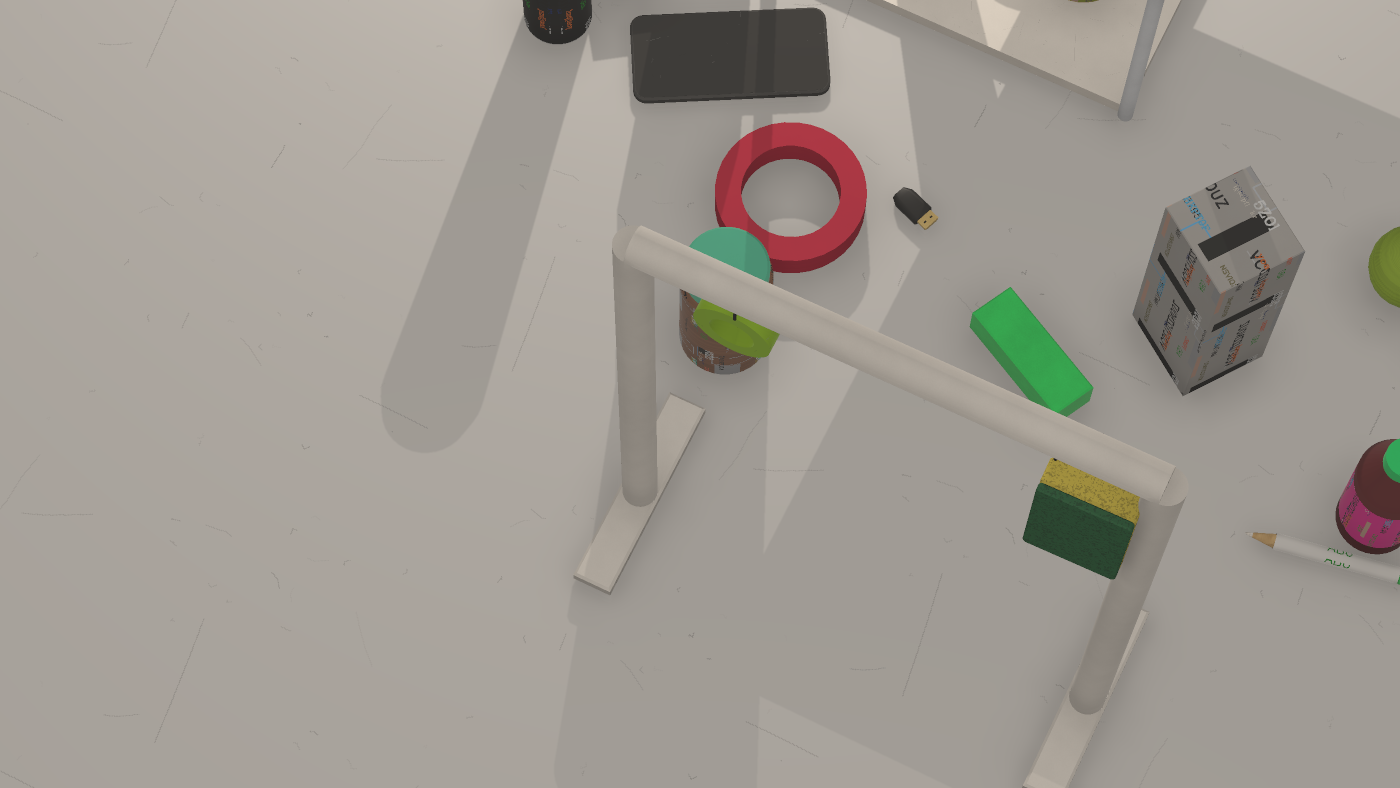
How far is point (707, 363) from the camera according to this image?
105.85 inches

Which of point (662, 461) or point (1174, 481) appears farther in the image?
point (662, 461)

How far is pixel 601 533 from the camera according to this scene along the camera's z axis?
265.0cm

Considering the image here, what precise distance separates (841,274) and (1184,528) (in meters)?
0.323

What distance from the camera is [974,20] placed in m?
2.803

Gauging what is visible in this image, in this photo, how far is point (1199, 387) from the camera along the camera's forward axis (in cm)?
270.5

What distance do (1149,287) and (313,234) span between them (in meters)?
0.634

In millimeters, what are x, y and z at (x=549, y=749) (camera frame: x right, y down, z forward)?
(-109, 257, 2604)

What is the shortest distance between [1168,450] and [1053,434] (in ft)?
1.729

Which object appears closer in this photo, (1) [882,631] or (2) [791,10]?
(1) [882,631]

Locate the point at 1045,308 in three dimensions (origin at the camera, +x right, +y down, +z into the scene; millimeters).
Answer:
(262, -65, 2730)

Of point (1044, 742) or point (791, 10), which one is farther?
point (791, 10)

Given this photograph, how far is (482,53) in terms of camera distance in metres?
2.804

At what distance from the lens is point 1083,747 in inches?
102.14

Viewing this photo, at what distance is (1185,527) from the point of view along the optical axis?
2.667m

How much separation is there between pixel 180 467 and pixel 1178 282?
0.748 metres

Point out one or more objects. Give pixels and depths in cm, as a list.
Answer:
- plug (914,208): 274.8 cm
- box (1217,280): 252.1 cm

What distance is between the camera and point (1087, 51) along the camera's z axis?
2.794 metres
